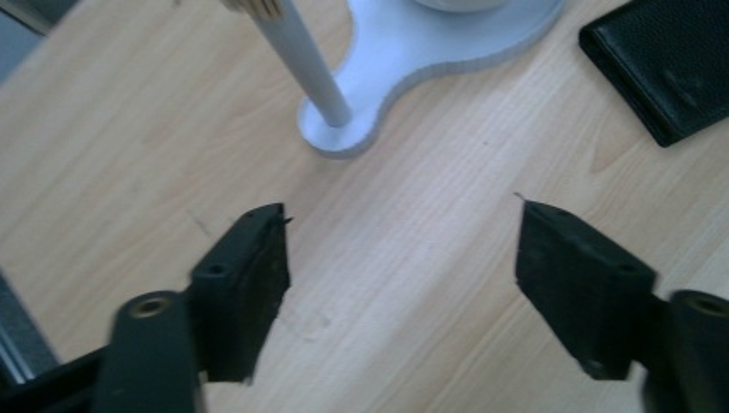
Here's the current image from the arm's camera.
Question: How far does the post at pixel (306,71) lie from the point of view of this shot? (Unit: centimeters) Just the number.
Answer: 20.7

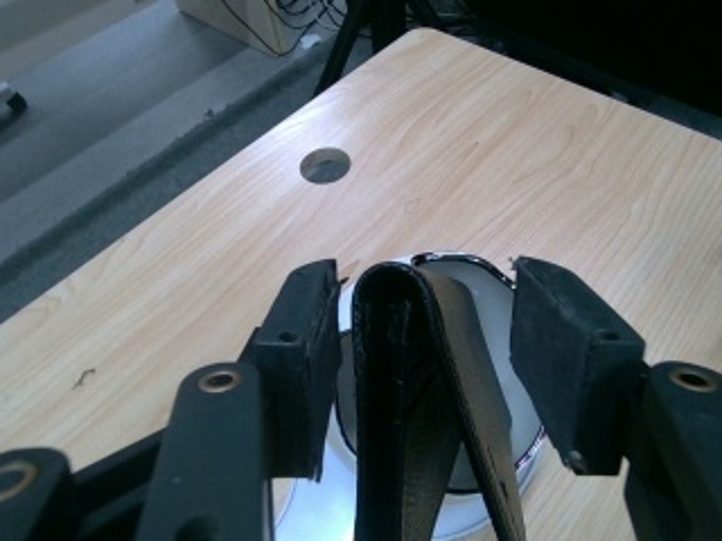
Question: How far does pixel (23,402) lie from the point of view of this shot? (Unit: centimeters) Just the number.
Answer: 36.7

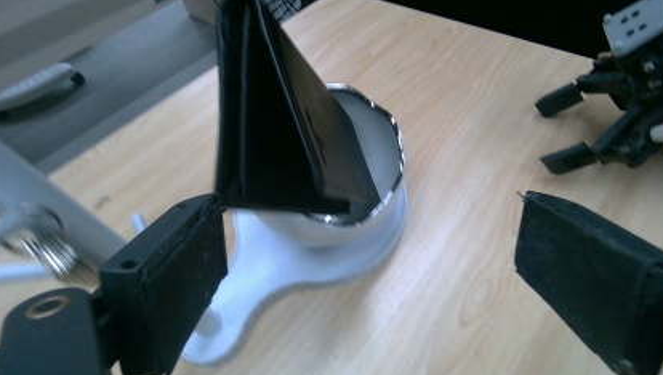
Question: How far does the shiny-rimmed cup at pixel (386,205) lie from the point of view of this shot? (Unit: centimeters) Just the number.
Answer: 26.3

